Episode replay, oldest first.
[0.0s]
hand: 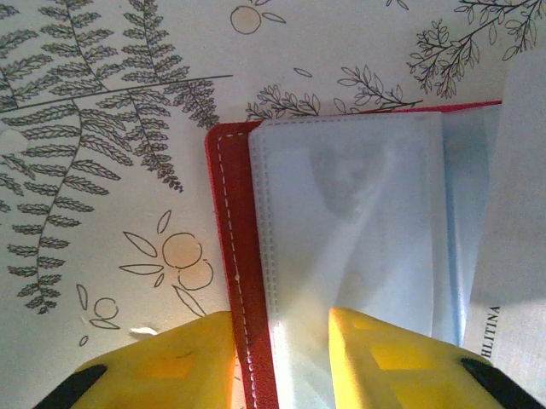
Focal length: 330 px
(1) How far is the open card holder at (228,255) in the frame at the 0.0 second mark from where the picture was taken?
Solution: It's 8.7 centimetres away.
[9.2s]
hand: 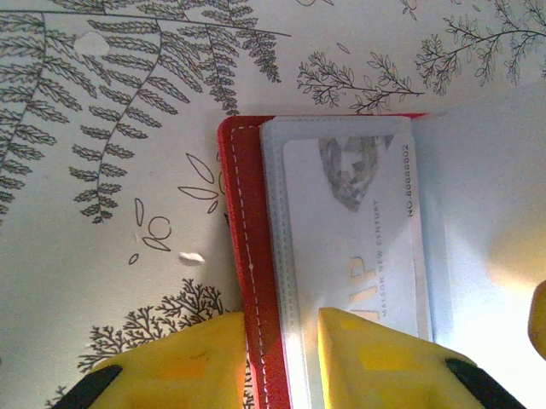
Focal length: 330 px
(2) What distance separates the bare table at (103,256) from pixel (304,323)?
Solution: Around 5.4 centimetres, point to point.
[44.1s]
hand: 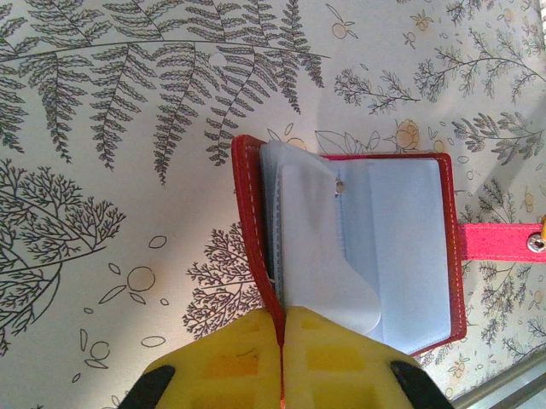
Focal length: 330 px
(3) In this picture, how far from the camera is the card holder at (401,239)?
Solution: 15.9 centimetres from the camera.
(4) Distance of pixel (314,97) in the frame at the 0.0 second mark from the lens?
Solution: Somewhere near 9.9 centimetres.
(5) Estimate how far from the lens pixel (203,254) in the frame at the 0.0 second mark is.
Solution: 9.3 centimetres from the camera.
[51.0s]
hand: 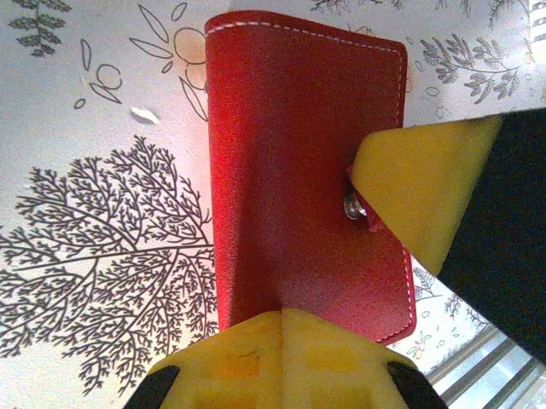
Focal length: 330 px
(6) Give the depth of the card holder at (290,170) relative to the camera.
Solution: The depth is 9.0 centimetres.
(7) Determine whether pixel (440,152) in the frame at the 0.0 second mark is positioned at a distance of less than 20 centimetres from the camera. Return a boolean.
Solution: True
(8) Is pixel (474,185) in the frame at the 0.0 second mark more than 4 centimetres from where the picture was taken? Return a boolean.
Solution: True
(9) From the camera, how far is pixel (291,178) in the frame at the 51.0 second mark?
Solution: It's about 9.1 centimetres away.
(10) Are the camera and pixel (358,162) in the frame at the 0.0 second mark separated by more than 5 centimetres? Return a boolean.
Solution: True
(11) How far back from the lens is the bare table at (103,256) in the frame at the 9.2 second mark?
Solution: The bare table at (103,256) in the frame at the 9.2 second mark sits about 7.9 centimetres away.
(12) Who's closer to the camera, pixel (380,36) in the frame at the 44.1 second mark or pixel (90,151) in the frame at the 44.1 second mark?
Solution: It looks like pixel (90,151) in the frame at the 44.1 second mark is nearer.
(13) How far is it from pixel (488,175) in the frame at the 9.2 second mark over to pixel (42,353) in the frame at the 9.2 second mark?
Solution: About 13.1 centimetres apart.
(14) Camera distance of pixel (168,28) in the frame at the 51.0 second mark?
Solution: 8.9 centimetres from the camera.
